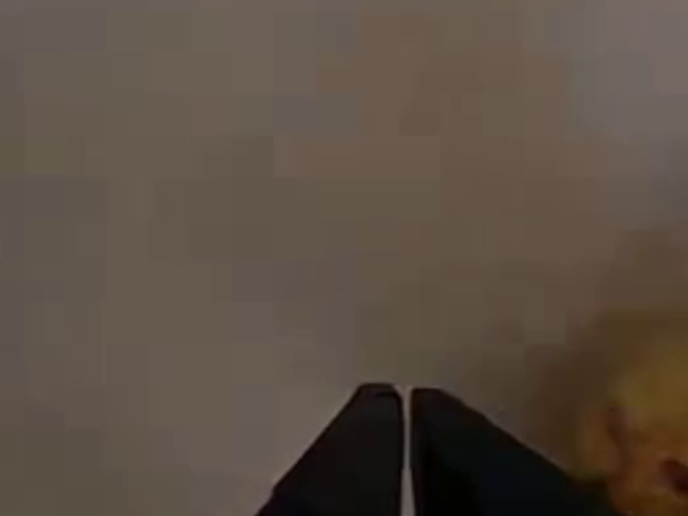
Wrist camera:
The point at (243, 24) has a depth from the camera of 10.5 centimetres.
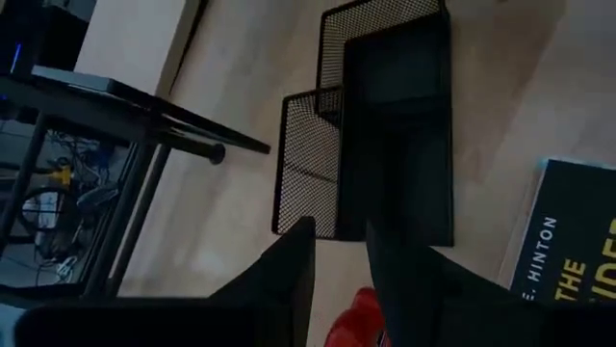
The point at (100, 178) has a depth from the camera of 206.6 centimetres.
